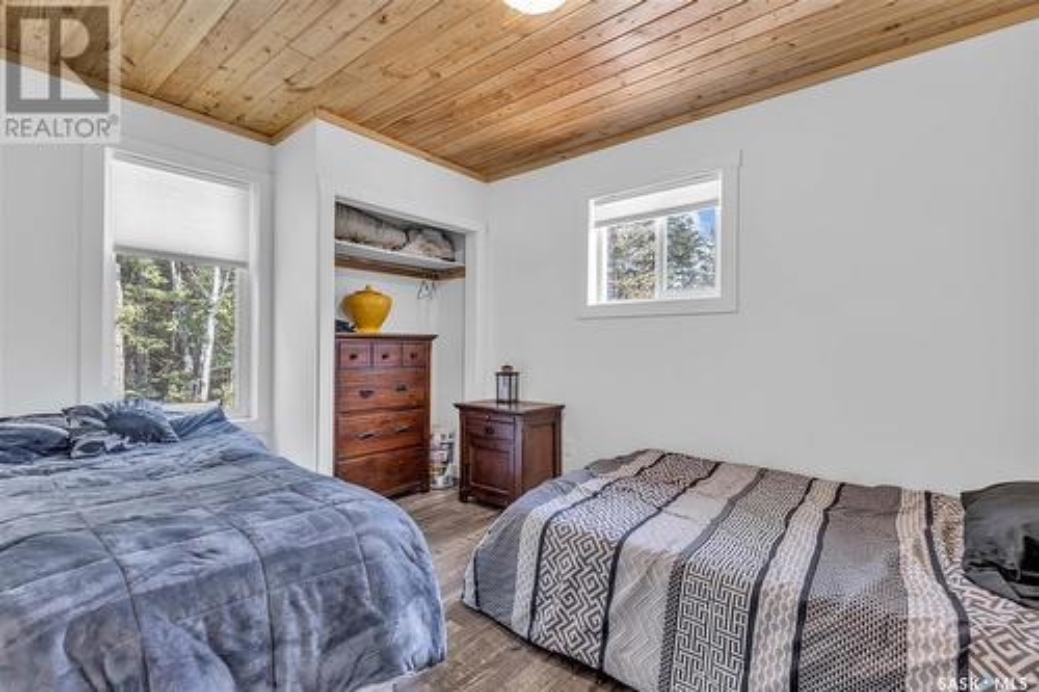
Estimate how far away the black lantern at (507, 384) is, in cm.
385.7
